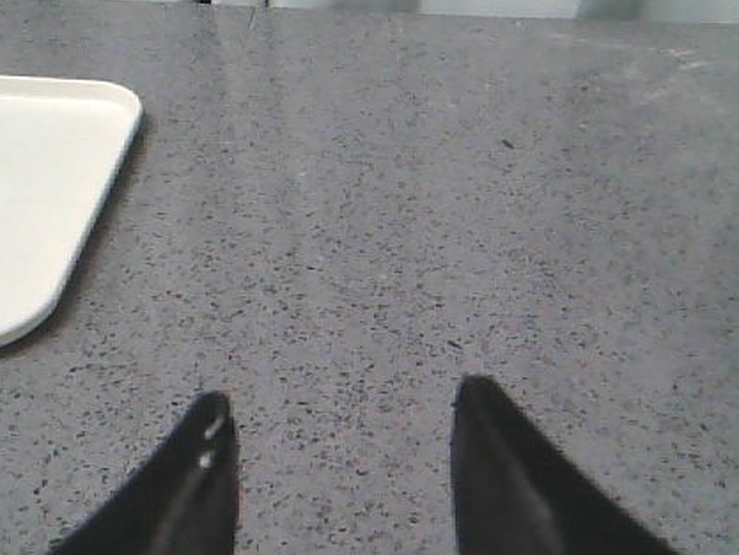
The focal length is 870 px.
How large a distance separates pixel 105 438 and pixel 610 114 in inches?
14.21

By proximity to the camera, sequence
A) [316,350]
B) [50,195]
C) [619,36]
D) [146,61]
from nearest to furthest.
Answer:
[316,350]
[50,195]
[146,61]
[619,36]

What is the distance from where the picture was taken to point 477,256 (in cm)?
42.0

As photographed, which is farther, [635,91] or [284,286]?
[635,91]

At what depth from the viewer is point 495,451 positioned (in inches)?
3.73

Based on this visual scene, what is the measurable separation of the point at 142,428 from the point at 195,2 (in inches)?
16.61

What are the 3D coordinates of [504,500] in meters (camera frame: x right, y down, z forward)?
(0.013, 0.022, 0.088)

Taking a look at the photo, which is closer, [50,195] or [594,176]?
[50,195]

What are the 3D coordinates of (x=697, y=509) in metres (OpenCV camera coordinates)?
(0.113, 0.080, 0.316)

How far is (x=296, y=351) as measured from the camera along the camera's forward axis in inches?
14.28

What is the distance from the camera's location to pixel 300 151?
0.484m

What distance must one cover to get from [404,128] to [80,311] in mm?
225

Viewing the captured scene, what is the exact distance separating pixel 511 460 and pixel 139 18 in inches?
23.15

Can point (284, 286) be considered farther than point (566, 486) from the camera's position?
Yes

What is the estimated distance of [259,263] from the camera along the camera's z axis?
40.6cm

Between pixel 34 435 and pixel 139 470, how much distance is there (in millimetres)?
253

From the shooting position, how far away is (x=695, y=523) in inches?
12.26

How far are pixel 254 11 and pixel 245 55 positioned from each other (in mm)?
73

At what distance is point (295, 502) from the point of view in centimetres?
30.7

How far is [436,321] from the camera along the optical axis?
1.253ft

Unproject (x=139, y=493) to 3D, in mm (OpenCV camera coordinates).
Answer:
(-23, 21, 87)

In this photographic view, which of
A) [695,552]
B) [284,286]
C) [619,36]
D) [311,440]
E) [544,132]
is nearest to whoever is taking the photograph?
[695,552]

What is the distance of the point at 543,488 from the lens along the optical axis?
3.44 inches
